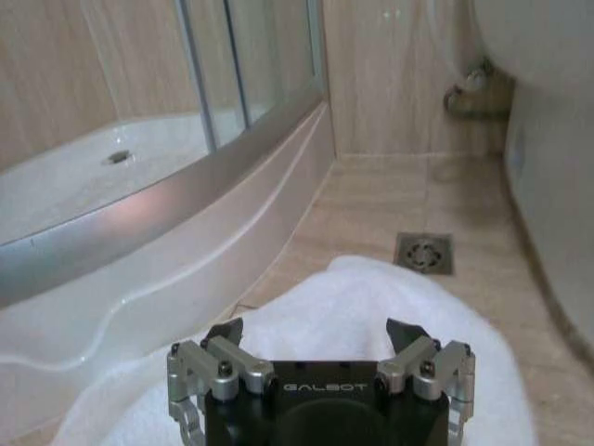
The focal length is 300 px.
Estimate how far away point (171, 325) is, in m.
0.48
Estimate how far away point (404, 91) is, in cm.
81.8
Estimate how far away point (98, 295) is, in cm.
43.2
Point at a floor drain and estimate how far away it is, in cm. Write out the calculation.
Location: (424, 252)
Edges: (395, 252), (452, 254)
Span in the image = sqrt((452 - 395)**2 + (254 - 252)**2) = 57 px
True span ~ 10.5 cm
Distance from the camera = focal length * true span / span in the image = 300 * 10.5 / 57 = 55.3 cm
